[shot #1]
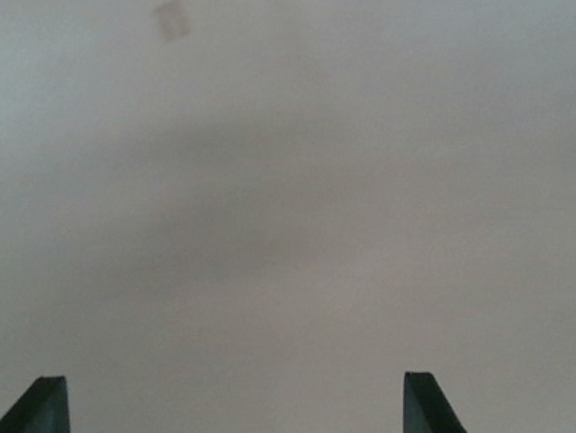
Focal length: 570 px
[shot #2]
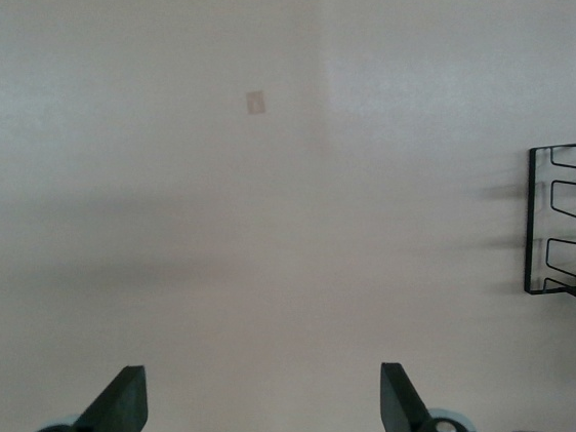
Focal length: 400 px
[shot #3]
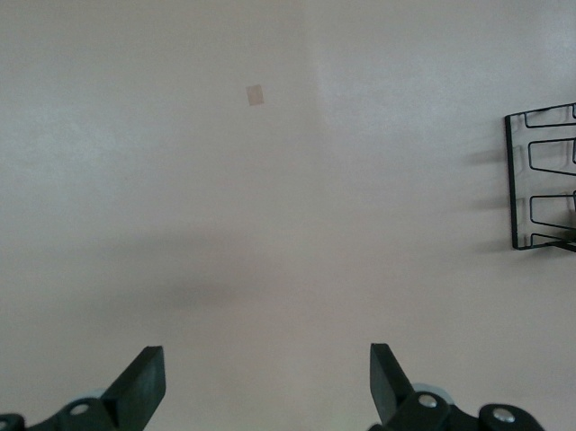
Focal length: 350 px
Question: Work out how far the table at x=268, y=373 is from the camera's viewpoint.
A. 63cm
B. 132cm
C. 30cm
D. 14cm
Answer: A

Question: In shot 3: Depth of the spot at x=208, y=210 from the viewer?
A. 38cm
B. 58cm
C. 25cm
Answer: B

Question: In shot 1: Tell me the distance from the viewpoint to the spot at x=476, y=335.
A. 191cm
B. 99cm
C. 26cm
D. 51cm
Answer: D

